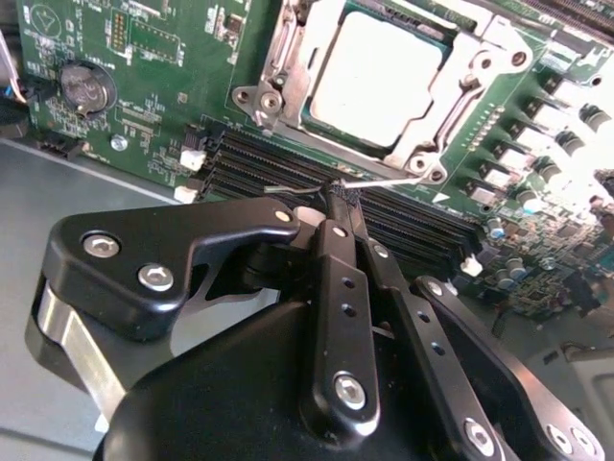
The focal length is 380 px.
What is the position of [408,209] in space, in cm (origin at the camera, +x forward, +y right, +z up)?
(18.6, 5.0, 0.9)

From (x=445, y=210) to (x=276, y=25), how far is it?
0.377 feet

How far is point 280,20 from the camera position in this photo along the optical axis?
138mm

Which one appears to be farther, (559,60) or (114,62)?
(114,62)

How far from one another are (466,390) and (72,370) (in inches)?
3.11

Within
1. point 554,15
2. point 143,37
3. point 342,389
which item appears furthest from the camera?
point 143,37

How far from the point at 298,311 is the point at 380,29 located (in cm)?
10.4

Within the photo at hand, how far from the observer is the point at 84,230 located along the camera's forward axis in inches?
2.94

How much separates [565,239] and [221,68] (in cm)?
18.5

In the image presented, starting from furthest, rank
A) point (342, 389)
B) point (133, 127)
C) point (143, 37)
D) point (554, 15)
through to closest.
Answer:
point (133, 127) > point (143, 37) > point (554, 15) > point (342, 389)

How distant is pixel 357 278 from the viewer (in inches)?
3.84

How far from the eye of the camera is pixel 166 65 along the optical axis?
6.26 inches

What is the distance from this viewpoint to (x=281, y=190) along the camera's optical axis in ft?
0.613

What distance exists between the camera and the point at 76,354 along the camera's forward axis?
70mm

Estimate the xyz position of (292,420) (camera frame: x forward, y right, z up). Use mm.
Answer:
(62, -2, -32)

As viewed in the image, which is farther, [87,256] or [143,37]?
[143,37]

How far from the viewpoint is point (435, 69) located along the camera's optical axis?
0.461 ft

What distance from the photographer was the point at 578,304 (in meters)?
0.195

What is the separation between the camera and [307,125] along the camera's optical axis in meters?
0.164

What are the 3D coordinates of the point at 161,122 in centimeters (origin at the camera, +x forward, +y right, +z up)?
(17.6, -6.7, 4.9)

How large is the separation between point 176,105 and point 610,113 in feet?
0.595

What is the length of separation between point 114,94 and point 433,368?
17.0 centimetres

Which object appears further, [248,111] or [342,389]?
[248,111]
